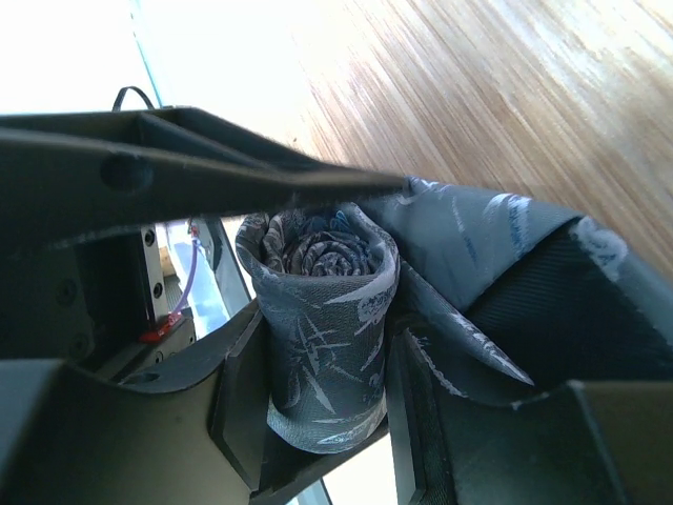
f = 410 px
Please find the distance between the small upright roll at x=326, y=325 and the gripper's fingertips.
4.7 cm.

